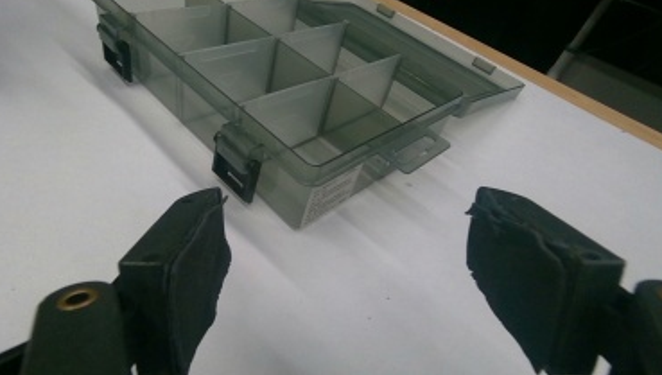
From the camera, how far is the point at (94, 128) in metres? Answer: 0.198
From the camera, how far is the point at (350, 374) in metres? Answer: 0.142
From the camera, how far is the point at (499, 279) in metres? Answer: 0.086
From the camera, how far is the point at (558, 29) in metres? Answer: 1.469
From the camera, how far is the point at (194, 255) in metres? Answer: 0.073
